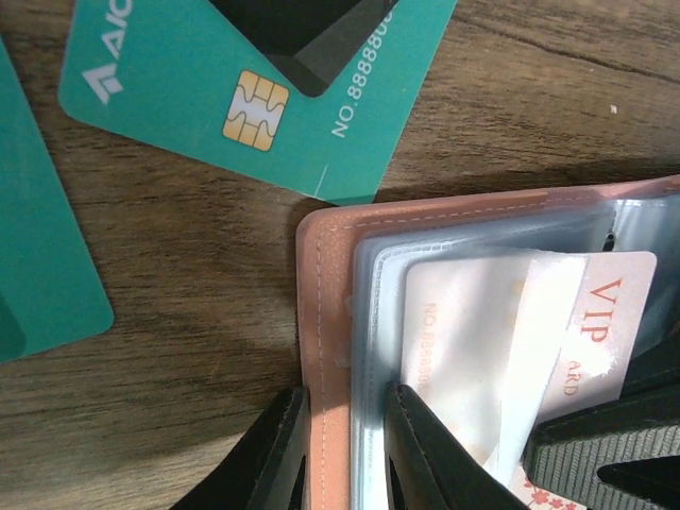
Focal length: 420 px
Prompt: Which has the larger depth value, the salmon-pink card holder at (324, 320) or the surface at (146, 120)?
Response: Probably the salmon-pink card holder at (324, 320).

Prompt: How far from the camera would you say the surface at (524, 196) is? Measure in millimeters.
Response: Depth: 94 millimeters.

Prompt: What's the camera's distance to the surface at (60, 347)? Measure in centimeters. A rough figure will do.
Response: I'd say 7 centimeters.

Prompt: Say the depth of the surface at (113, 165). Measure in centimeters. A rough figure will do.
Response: Maybe 6 centimeters.

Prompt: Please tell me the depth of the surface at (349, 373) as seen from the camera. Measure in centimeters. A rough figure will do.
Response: Depth: 9 centimeters.

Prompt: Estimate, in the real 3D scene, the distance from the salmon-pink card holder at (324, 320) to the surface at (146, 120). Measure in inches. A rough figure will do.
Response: Estimated: 2 inches.

